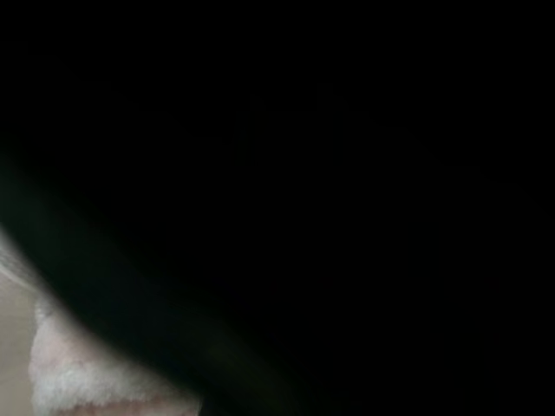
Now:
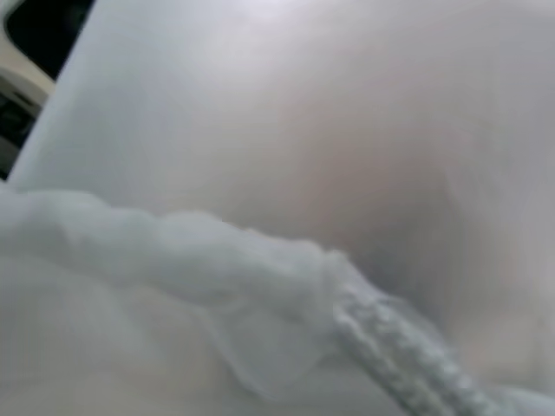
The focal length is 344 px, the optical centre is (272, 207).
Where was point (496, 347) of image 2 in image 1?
out of view
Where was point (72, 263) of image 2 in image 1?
out of view
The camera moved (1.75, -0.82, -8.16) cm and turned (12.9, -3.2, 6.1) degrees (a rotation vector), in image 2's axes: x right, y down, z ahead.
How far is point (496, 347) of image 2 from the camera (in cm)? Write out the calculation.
Match in image 1: out of view, so can't triangulate
Depth by eye ≈ 13.6 cm
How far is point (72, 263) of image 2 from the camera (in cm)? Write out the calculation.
Match in image 1: out of view, so can't triangulate
Depth by eye ≈ 15.0 cm
